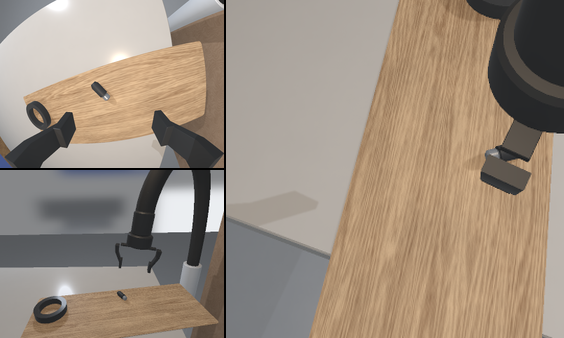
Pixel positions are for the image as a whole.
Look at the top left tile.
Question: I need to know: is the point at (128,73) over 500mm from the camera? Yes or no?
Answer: no

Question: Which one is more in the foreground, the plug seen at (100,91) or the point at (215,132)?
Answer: the plug seen at (100,91)

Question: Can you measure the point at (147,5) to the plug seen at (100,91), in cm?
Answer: 22.4cm

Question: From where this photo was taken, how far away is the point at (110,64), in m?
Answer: 0.224m

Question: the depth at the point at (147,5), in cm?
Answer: 17.6cm

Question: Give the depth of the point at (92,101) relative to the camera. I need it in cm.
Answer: 25.5cm

